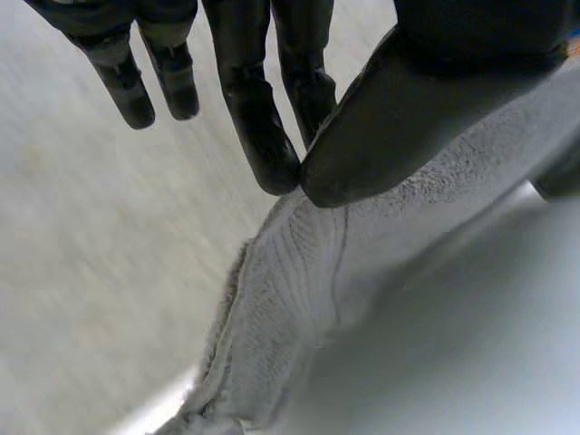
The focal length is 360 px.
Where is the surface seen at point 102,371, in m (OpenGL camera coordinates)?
(-0.284, -0.228, -0.533)

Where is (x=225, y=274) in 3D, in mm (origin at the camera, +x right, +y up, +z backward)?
(-117, -95, -634)

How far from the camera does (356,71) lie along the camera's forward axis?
0.813 metres

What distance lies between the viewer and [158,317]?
576 mm

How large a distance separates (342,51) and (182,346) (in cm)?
69.5

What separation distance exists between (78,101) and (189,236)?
27.2 centimetres

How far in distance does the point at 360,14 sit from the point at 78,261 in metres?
0.783

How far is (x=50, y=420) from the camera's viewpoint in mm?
499

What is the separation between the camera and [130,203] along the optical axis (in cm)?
57.2

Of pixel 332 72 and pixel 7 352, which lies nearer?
pixel 7 352

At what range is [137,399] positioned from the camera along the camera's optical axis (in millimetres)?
552

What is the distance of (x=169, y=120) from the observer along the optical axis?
61.1 centimetres

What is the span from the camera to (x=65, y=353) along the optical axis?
51.4cm

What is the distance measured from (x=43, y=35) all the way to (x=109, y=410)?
57.6 centimetres

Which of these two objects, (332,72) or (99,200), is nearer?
(99,200)

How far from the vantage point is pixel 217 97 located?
65.5 cm

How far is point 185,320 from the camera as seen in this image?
595mm

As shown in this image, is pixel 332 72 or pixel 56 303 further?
pixel 332 72

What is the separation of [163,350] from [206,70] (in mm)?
495

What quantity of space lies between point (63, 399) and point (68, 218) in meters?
0.262

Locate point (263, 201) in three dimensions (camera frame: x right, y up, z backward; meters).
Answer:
(-0.053, 0.036, -0.680)
